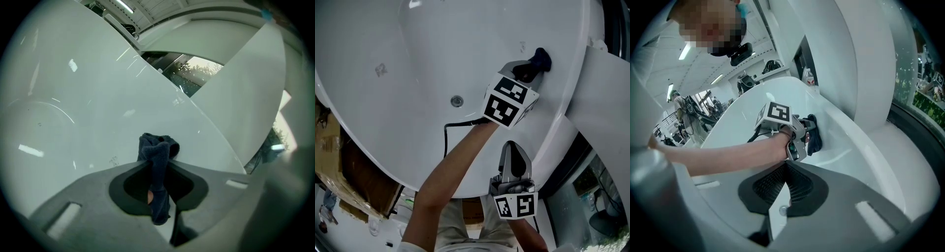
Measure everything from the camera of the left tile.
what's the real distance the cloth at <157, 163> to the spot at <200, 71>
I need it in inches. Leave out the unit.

33.4

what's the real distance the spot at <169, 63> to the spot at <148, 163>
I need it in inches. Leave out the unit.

41.2

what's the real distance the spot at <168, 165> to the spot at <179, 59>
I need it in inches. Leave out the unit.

41.6

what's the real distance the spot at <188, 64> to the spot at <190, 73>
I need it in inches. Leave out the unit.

4.2

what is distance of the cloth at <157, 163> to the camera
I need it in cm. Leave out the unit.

8.7

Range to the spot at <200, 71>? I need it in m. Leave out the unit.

0.564

